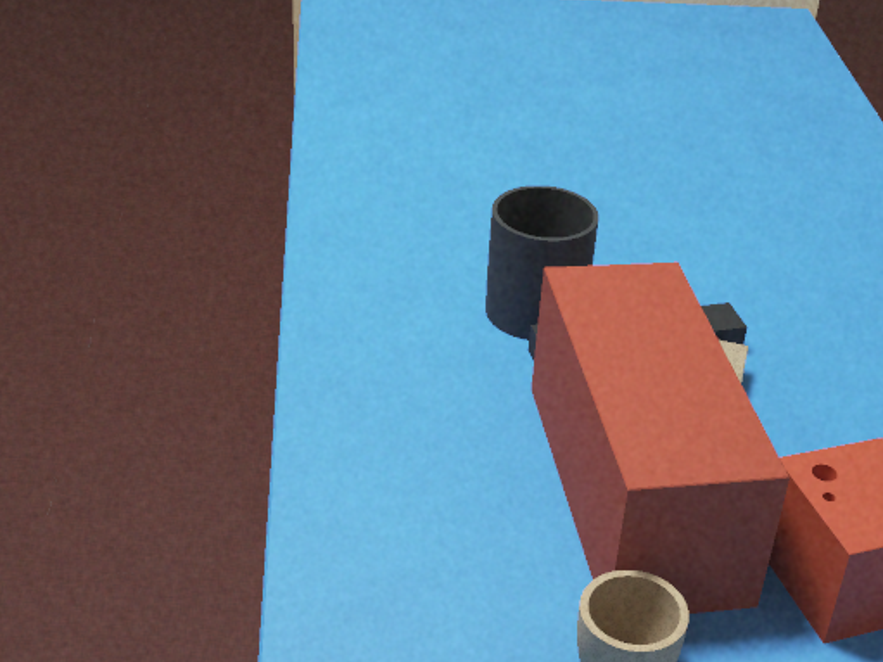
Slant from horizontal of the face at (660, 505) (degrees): 90
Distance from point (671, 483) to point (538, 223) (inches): 14.3
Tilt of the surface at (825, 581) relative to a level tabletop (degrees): 90
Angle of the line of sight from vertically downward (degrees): 54
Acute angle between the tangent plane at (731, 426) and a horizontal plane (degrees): 0
